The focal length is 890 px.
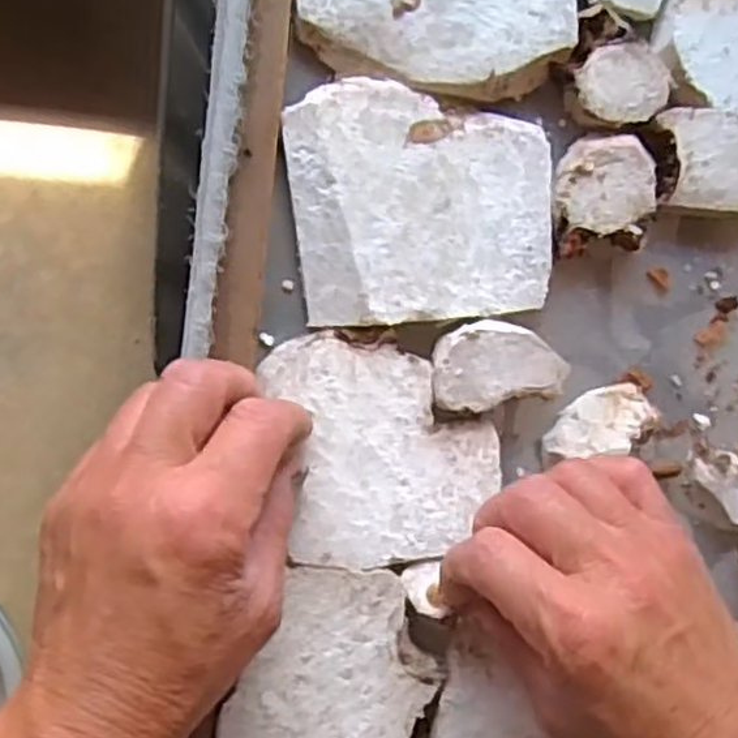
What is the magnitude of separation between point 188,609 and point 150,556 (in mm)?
19

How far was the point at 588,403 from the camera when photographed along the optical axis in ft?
1.220

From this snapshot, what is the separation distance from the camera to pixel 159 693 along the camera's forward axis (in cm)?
26.8

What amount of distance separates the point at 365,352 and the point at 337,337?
1.3 cm

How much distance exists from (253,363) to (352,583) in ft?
0.300

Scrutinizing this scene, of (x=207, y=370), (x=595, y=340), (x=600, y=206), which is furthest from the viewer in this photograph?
(x=595, y=340)

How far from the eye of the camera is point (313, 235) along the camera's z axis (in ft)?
1.118

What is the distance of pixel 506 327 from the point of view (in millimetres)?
353

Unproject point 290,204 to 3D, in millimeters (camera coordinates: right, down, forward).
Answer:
(-30, -64, 344)

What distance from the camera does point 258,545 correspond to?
300mm

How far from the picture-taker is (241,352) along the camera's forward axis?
1.103 feet

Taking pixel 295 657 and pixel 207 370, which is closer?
pixel 207 370

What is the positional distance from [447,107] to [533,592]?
0.190 meters

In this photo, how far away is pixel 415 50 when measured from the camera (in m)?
0.344

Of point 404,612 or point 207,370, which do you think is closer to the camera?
point 207,370

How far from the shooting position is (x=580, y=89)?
0.360m

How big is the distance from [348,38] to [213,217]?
8.7 cm

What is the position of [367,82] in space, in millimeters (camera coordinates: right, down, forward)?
(-1, -110, 339)

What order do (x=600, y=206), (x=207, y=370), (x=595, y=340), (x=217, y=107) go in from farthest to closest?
(x=595, y=340) → (x=600, y=206) → (x=217, y=107) → (x=207, y=370)

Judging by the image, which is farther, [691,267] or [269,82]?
[691,267]

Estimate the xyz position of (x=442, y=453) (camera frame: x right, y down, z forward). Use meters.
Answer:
(0.029, 0.033, 0.355)

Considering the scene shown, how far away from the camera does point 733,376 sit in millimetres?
388

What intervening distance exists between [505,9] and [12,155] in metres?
0.816
